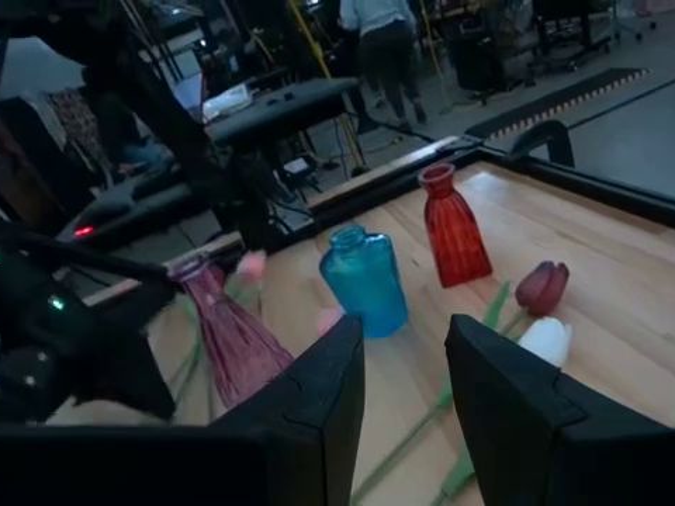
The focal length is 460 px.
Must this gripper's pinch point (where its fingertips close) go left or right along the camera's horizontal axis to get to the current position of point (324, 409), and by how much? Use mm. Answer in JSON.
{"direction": "left", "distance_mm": 19}

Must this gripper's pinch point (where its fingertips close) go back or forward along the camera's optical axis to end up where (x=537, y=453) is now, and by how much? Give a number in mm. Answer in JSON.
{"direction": "back", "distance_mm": 48}

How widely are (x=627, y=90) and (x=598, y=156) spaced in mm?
1068

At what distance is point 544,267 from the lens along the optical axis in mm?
360

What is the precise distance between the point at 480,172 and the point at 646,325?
398 millimetres

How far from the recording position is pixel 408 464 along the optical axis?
0.289m

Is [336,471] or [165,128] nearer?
[336,471]

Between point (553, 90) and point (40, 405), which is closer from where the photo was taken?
point (40, 405)

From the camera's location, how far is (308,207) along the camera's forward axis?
2.465ft

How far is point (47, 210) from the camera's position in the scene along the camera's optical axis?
13.887ft

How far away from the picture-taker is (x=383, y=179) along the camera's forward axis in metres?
0.743

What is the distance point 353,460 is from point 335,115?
3.372ft

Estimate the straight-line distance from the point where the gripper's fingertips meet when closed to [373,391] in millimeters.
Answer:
269

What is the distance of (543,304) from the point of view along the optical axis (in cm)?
35.1

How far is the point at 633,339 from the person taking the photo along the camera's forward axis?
11.88 inches

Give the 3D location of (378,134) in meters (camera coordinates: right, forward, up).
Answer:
(0.411, 4.447, 1.162)

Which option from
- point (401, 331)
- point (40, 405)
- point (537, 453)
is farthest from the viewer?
point (401, 331)

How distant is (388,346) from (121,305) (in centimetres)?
46.3

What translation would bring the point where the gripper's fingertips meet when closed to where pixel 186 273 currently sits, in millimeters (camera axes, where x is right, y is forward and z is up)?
(-128, 234, 4)

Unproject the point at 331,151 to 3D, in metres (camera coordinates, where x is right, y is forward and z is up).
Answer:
(-0.046, 3.732, 0.830)

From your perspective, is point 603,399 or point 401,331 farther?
point 401,331

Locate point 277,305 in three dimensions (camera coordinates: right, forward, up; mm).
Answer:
(-70, 546, -63)

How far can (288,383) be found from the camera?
0.071 m

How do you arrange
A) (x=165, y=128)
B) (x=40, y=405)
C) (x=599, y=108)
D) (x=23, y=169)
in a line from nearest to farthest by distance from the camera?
1. (x=40, y=405)
2. (x=165, y=128)
3. (x=599, y=108)
4. (x=23, y=169)

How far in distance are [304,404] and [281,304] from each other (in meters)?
0.487

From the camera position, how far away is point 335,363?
0.253 feet

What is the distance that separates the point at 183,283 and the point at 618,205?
41.9cm
